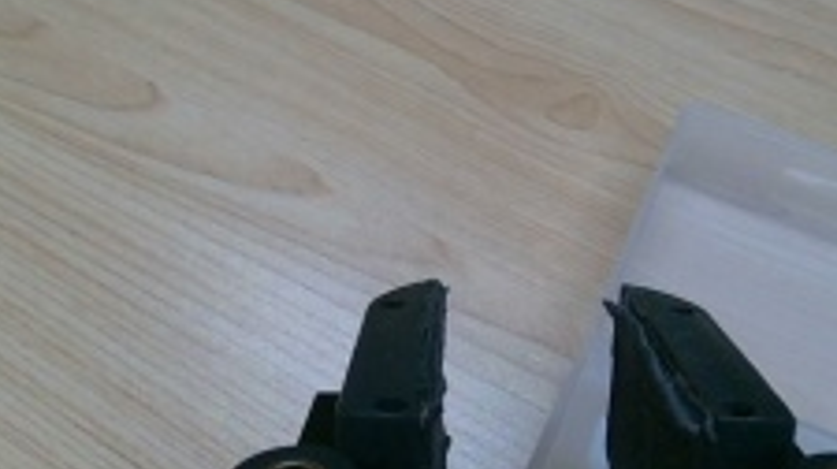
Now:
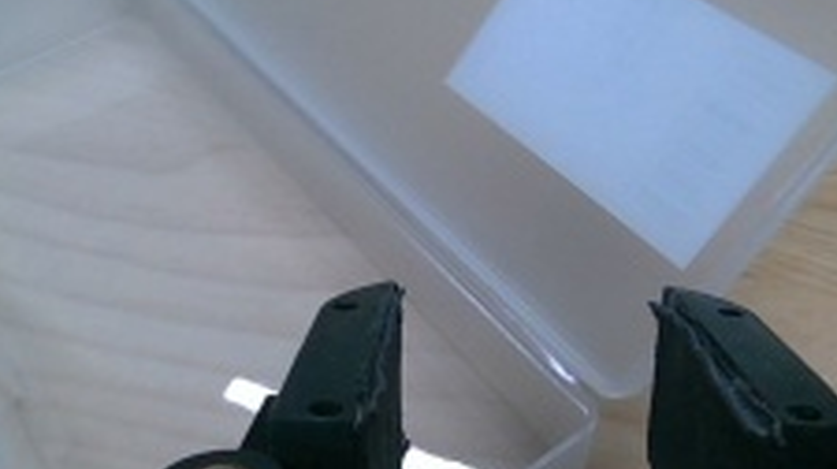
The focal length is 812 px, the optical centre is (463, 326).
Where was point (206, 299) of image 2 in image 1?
out of view
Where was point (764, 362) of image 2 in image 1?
on the gripper
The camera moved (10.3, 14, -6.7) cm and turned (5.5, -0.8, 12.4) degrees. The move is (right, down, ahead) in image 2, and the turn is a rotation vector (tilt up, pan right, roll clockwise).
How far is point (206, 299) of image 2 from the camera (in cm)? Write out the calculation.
In image 1: out of view, so can't triangulate
Depth ≈ 15.0 cm
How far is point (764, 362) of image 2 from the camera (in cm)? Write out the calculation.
In image 1: it moves with the camera, so can't triangulate
Depth ≈ 7.9 cm
